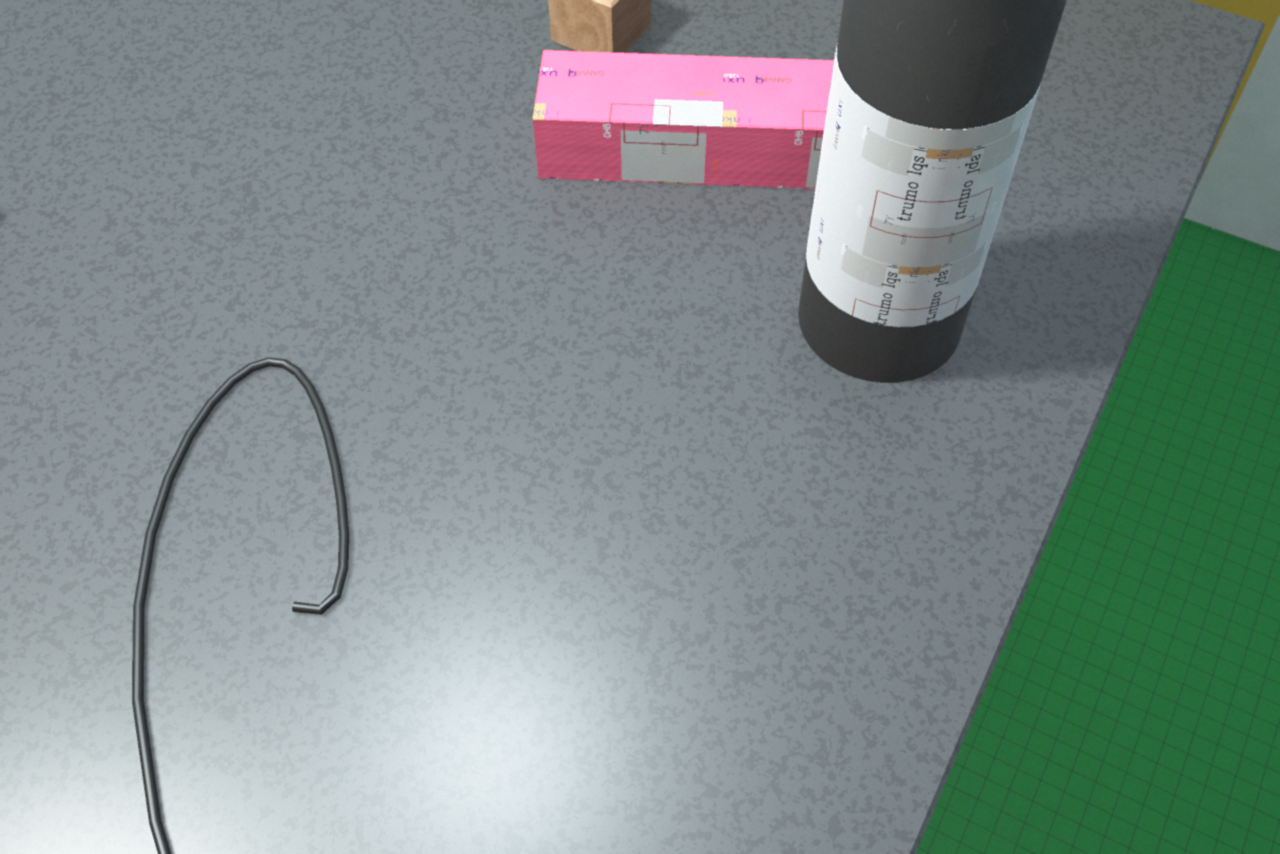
Which is closer to the camera if you compare the point at 210,397 and the point at 874,79? Closer: the point at 874,79
In the actual world, the box located at 681,119 is how far from the point at 934,752 (m)? approx 0.316 m
What's the z-distance of the point at 237,357 from the camera (m)? Somewhere near 0.596 m.
What distance is the box located at 681,119 from the camera at (m)? Maybe 0.626 m.
Give the depth of the point at 143,680 relative to the camera. In m, please. That's 0.502 m.
whats closer to the camera the point at 899,66 or the point at 759,142 The point at 899,66, by the look of it.
If I'm looking through this camera, how far away is the point at 934,752 (m)? About 0.487 m from the camera.
How far do you reckon the point at 759,142 is from the point at 210,397 (m)? That's roughly 0.283 m.
